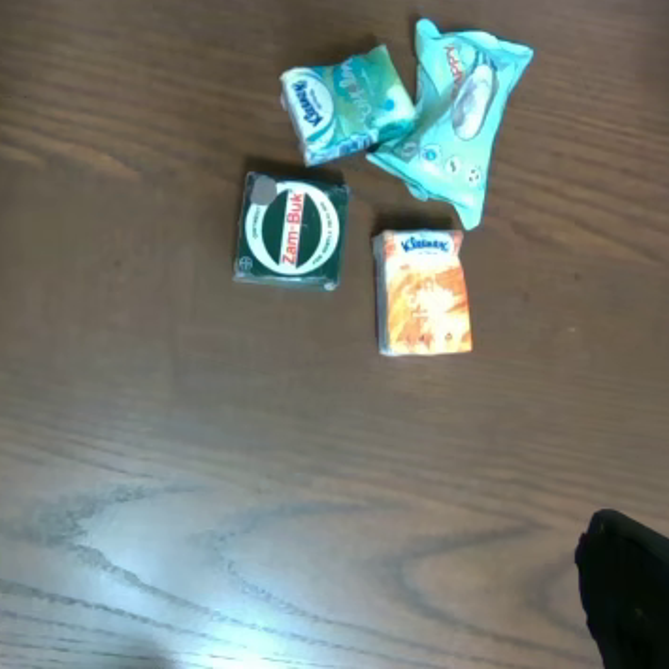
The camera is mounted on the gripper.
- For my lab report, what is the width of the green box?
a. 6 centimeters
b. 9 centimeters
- a.
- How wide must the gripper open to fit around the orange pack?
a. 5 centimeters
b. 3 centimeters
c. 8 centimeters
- a.
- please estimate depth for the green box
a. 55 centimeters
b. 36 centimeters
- b.
